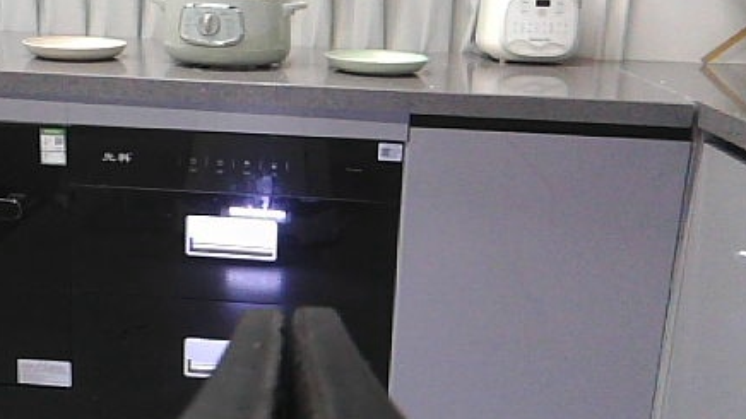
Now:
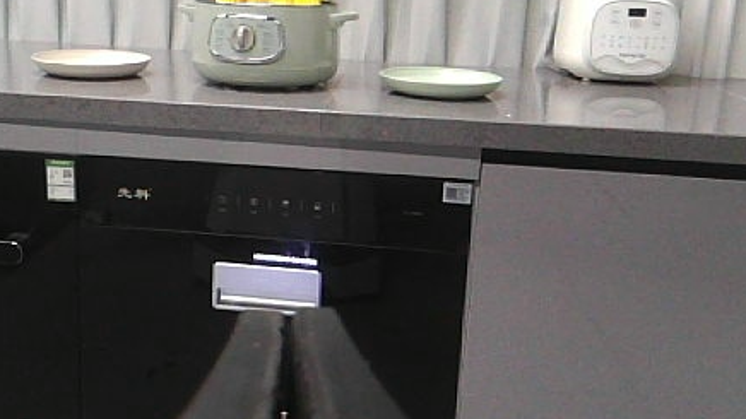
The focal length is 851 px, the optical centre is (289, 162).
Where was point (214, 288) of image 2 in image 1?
[187, 237]
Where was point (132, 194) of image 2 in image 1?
[115, 157]
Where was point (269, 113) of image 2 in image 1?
[232, 86]
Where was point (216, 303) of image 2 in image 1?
[189, 251]
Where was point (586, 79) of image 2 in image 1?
[502, 61]
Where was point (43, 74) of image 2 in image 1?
[33, 57]
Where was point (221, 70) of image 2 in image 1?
[189, 52]
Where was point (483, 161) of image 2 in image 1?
[411, 125]
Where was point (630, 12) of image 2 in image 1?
[537, 3]
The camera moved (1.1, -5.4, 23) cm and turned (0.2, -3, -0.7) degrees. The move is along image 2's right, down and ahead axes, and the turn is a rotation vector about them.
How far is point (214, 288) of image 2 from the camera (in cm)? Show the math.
Match in image 1: (187, 237)
Lens distortion: small
Corrected for the turn = (187, 237) rotated by (-0.2, 3, 0.7) degrees = (231, 239)
Disparity in y = 239 - 288 = -49 px
Pixels from centre = 239 - 162 = 77 px
Depth = (focal length * move down - pixels from centre * move ahead) / disparity = (851 * (-5.4) - 77 * 23) / (-49) = (-4595.4 - 1771) / (-49) = -6366.4 / (-49) = 129.9 cm
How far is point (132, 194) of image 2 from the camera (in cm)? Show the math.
Match in image 1: (115, 157)
Lens distortion: small
Corrected for the turn = (115, 157) rotated by (-0.2, 3, 0.7) degrees = (161, 158)
Disparity in y = 158 - 194 = -36 px
Pixels from centre = 158 - 162 = -4 px
Depth = (focal length * move down - pixels from centre * move ahead) / disparity = (851 * (-5.4) - (-4) * 23) / (-36) = (-4595.4 - (-92)) / (-36) = -4503.4 / (-36) = 125.1 cm
